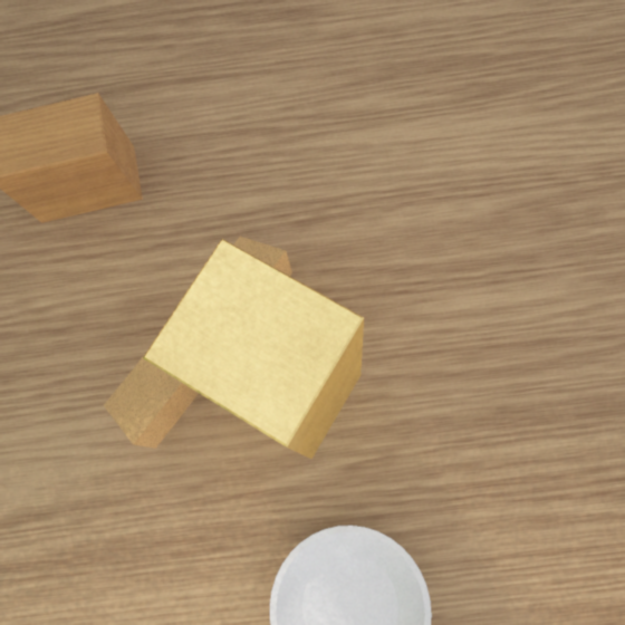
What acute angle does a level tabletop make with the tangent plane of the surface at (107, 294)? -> 0 degrees.
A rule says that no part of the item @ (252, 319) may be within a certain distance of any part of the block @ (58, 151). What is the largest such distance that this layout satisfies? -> 112 millimetres.
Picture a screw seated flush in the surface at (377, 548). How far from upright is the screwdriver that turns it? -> 48 degrees.
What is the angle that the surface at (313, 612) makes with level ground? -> 1 degree.
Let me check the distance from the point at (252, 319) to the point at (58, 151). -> 179 millimetres.
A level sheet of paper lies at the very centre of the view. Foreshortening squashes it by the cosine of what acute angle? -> 15 degrees.
